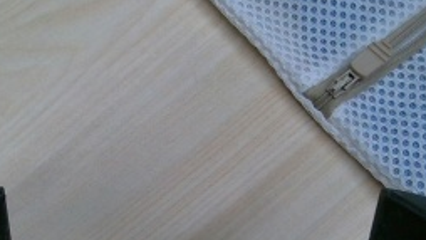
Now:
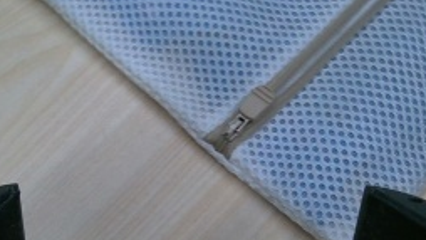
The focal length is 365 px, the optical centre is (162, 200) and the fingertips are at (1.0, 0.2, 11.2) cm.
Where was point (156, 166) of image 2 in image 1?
[249, 117]
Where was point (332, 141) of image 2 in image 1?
out of view
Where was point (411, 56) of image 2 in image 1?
out of view
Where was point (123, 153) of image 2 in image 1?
[214, 98]
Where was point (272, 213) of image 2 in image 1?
[365, 179]
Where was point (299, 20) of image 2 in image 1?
out of view
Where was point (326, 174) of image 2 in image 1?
out of view
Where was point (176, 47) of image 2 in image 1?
out of view
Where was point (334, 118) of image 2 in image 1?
out of view
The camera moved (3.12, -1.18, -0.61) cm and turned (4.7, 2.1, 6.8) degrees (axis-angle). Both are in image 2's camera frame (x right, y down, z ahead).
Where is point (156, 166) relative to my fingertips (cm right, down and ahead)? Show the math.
Same point in image 1: (249, 117)
Lens distortion: small
Corrected for the turn = (249, 117) rotated by (-4.7, -2.1, -6.8) degrees = (225, 140)
Disparity in x = 225 - 156 = 69 px
Pixels from centre = 225 - 162 = 63 px
Depth = (focal length × move right - pixels from centre × move ahead) / disparity = (365 × 3.12 - 63 × (-0.61)) / 69 = (1138.8 - (-38.43)) / 69 = 1177.23 / 69 = 17.1 cm
Right of the camera = (x - centre x) × depth / focal length = (156 - 162) × 17.1 / 365 = -0.3 cm
Down from the camera = (y - centre y) × depth / focal length = (166 - 200) × 17.1 / 365 = -1.6 cm
From the fingertips = (right, down, depth) - fingertips = (-0.3, -1.6, 17.1) - (1.0, 0.2, 11.2) = (-1.3, -1.8, 5.9) cm
Between the fingers? no
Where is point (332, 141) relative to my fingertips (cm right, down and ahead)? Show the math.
Same point in image 1: out of view, so can't triangulate
Estimated depth ≈ 16.7 cm
Right of the camera = (x - centre x) × depth / focal length = (332 - 162) × 16.7 / 365 = 7.8 cm
Down from the camera = (y - centre y) × depth / focal length = (141 - 200) × 16.7 / 365 = -2.7 cm
From the fingertips = (right, down, depth) - fingertips = (7.8, -2.7, 16.7) - (1.0, 0.2, 11.2) = (6.8, -2.9, 5.5) cm
Between the fingers? no
